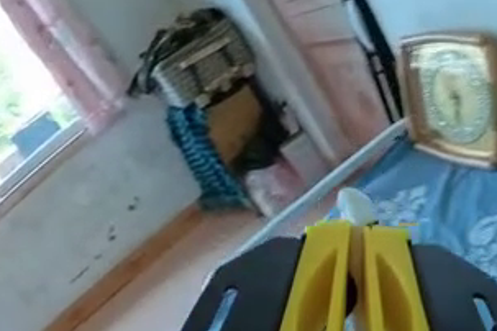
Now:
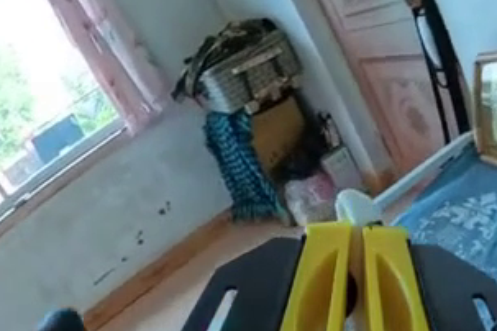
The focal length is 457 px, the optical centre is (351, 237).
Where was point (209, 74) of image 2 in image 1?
[158, 69]
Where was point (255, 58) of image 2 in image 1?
[203, 49]
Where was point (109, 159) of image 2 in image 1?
[74, 159]
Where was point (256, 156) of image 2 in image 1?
[214, 148]
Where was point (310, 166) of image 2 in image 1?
[270, 154]
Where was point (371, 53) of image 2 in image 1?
[315, 37]
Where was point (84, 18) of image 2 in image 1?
[37, 21]
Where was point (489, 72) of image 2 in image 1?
[416, 56]
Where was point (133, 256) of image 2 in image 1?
[107, 253]
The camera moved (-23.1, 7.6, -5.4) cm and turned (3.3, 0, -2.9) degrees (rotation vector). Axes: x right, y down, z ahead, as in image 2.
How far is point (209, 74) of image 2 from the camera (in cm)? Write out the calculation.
Same point in image 1: (158, 69)
Lens distortion: too large to triangulate
Depth by eye ≈ 252.0 cm
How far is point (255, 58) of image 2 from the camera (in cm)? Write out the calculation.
Same point in image 1: (203, 49)
Lens distortion: too large to triangulate
Depth by eye ≈ 253.5 cm
